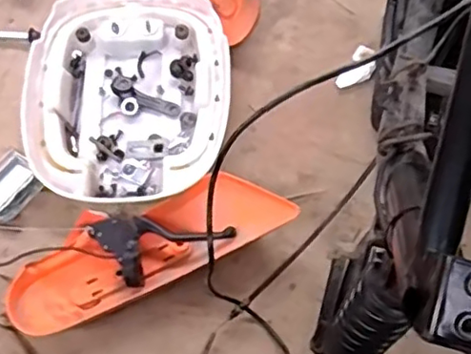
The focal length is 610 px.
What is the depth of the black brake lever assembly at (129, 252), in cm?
75.7
